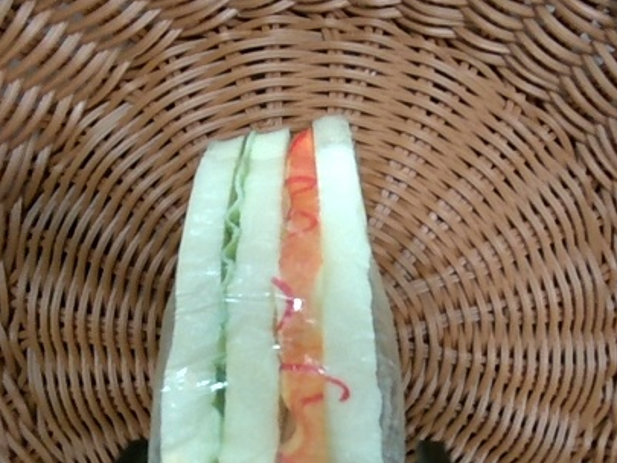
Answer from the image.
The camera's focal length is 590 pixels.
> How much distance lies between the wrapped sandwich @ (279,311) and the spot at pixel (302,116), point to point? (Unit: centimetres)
approximately 8.8 centimetres
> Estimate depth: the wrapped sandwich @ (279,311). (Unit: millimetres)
approximately 137 millimetres
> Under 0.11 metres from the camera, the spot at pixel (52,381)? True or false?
false
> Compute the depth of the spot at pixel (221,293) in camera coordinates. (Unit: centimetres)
approximately 14.2 centimetres
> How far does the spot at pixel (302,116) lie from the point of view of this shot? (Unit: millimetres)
approximately 204 millimetres
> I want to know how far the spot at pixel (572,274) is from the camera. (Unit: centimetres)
approximately 20.1 centimetres
